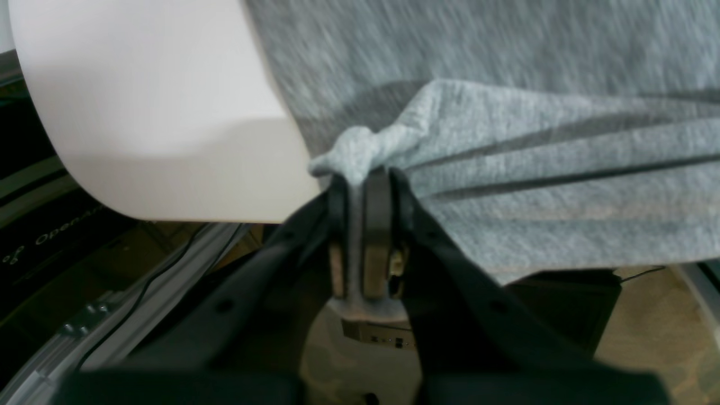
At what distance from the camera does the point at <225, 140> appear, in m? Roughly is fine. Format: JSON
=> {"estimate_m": 0.18}
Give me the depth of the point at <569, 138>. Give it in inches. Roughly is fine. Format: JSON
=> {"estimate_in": 5}
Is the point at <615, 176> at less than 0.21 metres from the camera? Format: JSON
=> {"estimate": true}
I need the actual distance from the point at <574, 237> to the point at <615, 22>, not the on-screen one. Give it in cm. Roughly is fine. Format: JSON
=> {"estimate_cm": 9}
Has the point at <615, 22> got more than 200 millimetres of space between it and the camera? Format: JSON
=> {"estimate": false}
